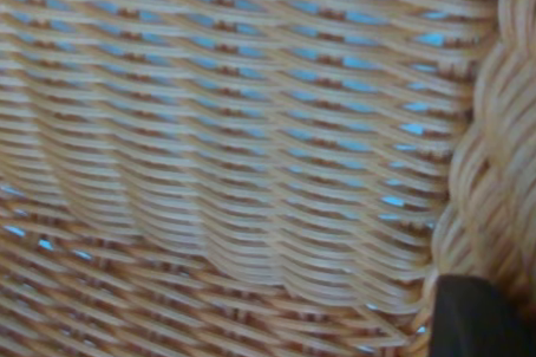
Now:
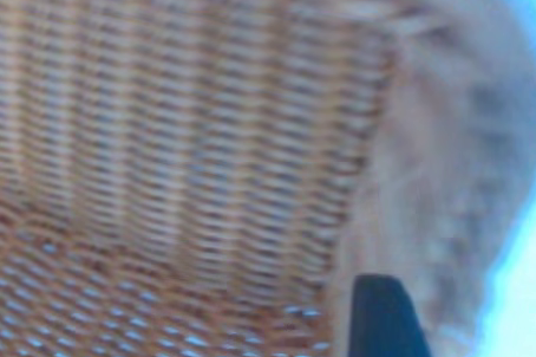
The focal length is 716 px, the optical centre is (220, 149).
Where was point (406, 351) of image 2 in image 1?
on the gripper
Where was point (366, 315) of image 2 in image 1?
on the gripper
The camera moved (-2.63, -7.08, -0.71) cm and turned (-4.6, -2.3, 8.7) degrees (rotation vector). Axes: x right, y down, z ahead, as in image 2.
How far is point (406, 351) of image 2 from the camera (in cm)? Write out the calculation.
Match in image 1: it moves with the camera, so can't triangulate
Depth by eye ~ 9.8 cm
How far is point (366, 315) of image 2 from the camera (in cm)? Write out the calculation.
Match in image 1: it moves with the camera, so can't triangulate
Depth by eye ~ 10.8 cm
